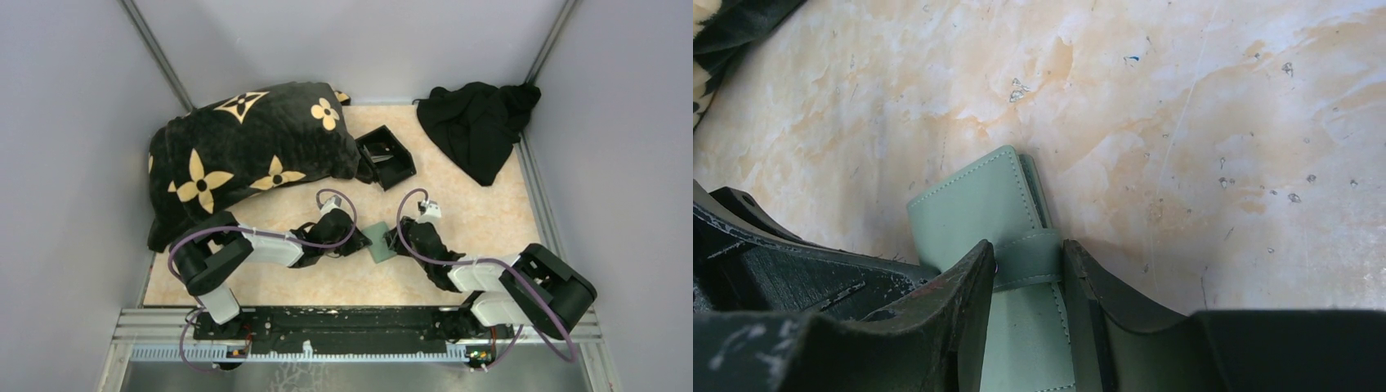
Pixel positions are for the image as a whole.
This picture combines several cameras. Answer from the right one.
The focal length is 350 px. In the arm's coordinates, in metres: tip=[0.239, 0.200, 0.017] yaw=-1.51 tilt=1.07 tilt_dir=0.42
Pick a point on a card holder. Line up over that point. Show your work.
Card holder: at (979, 204)
Going straight down, the gripper lands at: (1030, 246)
Gap right in the picture: about -0.027 m
Gap up in the picture: about 0.019 m
Picture right, in the arm's axes = (cos(yaw), sin(yaw)) = (cos(-1.51), sin(-1.51)) = (0.061, -0.998)
Picture up, in the arm's axes = (-sin(yaw), cos(yaw)) = (0.998, 0.061)
Move = gap right * picture right + gap up * picture up = -0.027 * (0.061, -0.998) + 0.019 * (0.998, 0.061) = (0.017, 0.028) m
Goal = tip + move = (0.239, 0.200) + (0.017, 0.028) = (0.256, 0.228) m
Distance to move = sqrt(0.017^2 + 0.028^2) = 0.033 m
Lined up to begin with (within 0.02 m)? 0.033 >= 0.02, so no
